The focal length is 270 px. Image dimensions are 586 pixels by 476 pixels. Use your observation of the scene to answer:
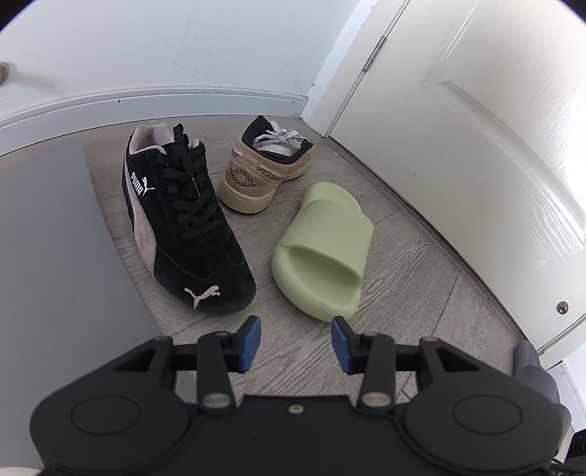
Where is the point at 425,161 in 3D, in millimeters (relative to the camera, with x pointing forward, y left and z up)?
(503, -266, 192)

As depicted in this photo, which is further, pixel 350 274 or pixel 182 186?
pixel 350 274

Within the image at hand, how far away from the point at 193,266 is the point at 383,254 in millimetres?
306

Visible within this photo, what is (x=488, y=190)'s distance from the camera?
0.433 metres

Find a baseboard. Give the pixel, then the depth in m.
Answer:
(147, 103), 0.367 m

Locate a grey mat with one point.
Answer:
(48, 275)

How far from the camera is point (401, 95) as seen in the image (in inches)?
18.69

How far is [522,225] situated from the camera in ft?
1.323

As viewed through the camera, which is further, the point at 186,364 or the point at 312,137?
the point at 312,137

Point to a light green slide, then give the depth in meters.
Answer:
(324, 253), 0.275 meters

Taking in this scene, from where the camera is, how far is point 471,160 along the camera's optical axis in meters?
0.436

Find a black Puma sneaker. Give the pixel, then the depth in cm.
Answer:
(183, 223), 21.5 cm

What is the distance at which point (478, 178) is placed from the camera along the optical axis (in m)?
0.440

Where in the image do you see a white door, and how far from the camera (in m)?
[476,154], 0.424 m

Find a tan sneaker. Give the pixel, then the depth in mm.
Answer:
[262,172], 300 mm

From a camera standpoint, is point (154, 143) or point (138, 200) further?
point (154, 143)

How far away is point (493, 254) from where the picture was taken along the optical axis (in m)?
0.467

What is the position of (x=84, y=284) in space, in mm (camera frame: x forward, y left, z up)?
(198, 202, -30)

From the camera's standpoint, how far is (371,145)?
0.572 meters

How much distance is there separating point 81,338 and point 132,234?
0.130 metres

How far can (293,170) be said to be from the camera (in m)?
0.330

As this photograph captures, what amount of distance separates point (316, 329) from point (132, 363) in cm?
22.9

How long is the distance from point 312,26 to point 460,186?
46.8 centimetres
